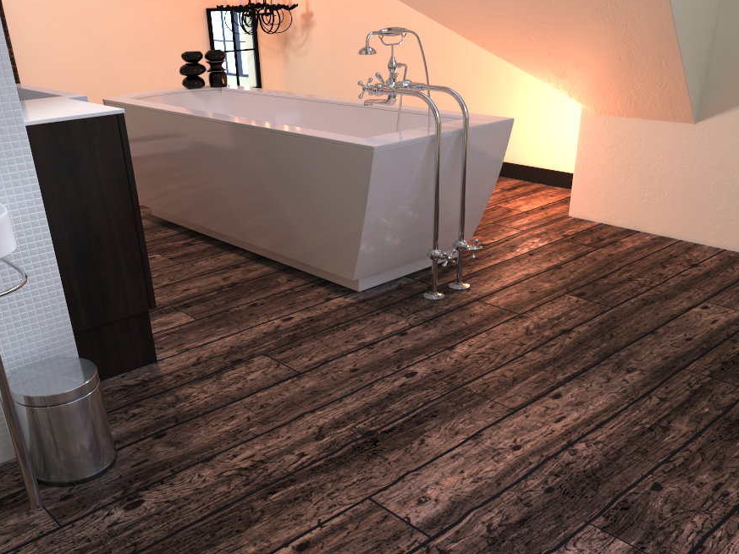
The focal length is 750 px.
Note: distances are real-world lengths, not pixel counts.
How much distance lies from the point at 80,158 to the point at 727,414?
2014 mm

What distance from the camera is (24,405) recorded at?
180 centimetres

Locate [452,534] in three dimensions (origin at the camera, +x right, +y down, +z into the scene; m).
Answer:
(0.19, 0.60, 1.72)

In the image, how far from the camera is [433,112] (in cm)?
278

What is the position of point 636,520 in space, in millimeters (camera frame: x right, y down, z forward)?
(631, 576, 1766)

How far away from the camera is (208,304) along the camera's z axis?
9.92 feet

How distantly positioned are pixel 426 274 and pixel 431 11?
1.50 metres

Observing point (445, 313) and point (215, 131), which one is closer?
point (445, 313)

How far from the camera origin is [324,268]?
3107 millimetres

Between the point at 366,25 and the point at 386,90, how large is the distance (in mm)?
2910

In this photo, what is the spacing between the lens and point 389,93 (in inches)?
115

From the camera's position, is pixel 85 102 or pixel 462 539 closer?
pixel 462 539

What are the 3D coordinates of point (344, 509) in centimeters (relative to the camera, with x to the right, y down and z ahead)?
(-6, 57, 181)

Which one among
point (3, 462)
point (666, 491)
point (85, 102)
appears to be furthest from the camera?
point (85, 102)

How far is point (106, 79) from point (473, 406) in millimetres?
4271

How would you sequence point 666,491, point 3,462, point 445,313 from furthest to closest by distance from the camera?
1. point 445,313
2. point 3,462
3. point 666,491

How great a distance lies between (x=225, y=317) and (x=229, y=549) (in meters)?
1.33

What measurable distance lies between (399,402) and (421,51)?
1519 millimetres

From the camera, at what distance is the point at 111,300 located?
235 centimetres

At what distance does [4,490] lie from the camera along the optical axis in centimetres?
189

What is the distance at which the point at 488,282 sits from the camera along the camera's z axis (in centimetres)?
322

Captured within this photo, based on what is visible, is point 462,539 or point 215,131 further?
point 215,131

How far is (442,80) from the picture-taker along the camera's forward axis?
5219 mm
